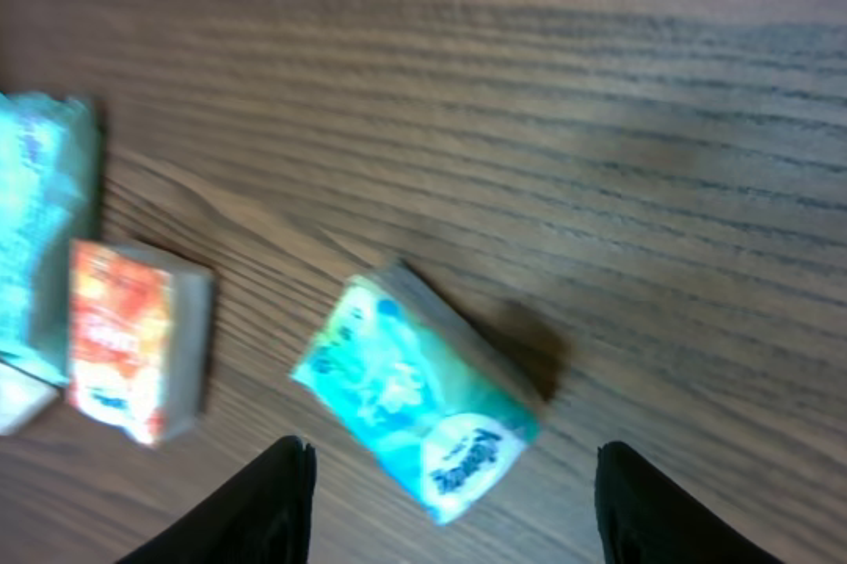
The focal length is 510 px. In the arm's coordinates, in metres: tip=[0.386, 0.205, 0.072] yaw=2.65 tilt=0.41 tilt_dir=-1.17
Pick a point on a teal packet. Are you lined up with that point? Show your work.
Teal packet: at (424, 390)
Spot straight below the gripper: (544, 347)
Gap right in the image ~ -0.030 m
Gap up in the image ~ -0.008 m
Image right, in the arm's axes = (cos(yaw), sin(yaw)) = (cos(2.65), sin(2.65)) = (-0.882, 0.472)
Image up, in the arm's axes = (-sin(yaw), cos(yaw)) = (-0.472, -0.882)
Move = gap right * image right + gap up * image up = -0.030 * (-0.882, 0.472) + (-0.008) * (-0.472, -0.882) = (0.030, -0.007) m
Goal = tip + move = (0.386, 0.205) + (0.030, -0.007) = (0.416, 0.198) m
Length of the move = sqrt(0.030**2 + (-0.007)**2) = 0.031 m
Lined up (within 0.02 m)? 0.031 >= 0.02, so no
